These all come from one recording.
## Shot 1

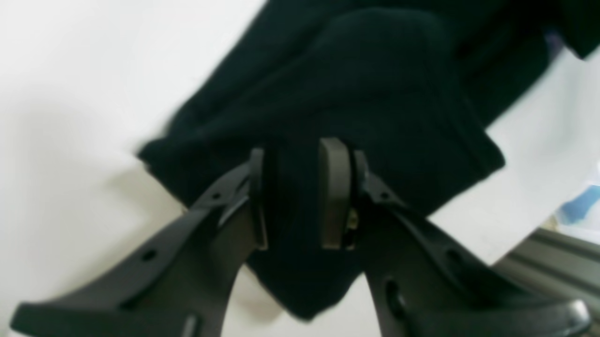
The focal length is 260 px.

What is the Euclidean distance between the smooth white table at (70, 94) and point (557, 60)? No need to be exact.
approximately 36 cm

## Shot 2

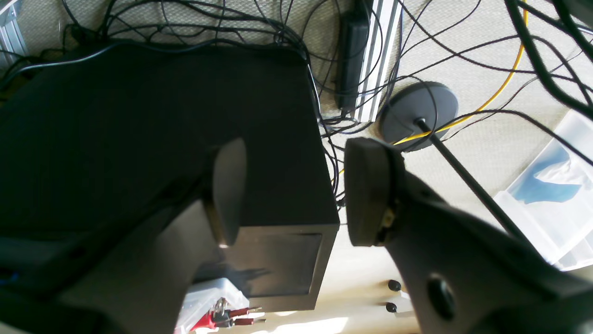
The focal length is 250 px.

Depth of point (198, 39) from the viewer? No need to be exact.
approximately 55 cm

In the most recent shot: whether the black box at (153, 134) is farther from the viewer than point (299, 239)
yes

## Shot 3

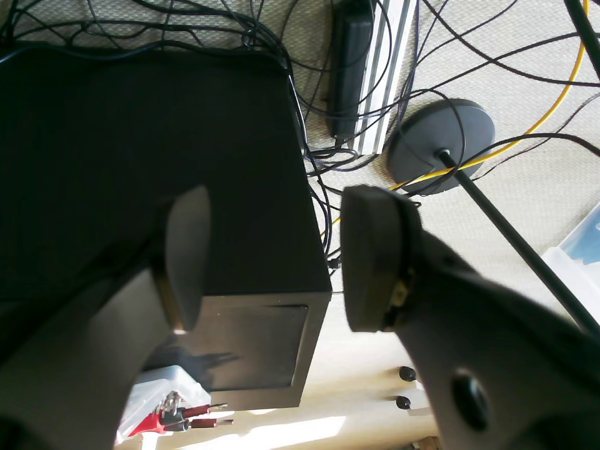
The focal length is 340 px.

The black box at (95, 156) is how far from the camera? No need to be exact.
approximately 31 cm

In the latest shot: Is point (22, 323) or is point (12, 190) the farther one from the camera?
point (12, 190)

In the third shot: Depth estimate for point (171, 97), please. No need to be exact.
approximately 42 cm

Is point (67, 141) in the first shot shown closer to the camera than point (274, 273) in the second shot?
yes

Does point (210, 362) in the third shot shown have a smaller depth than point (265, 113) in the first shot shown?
no

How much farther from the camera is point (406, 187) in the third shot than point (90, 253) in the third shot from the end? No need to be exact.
60 cm

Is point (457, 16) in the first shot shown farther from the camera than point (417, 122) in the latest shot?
no

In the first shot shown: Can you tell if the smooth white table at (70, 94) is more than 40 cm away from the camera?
no

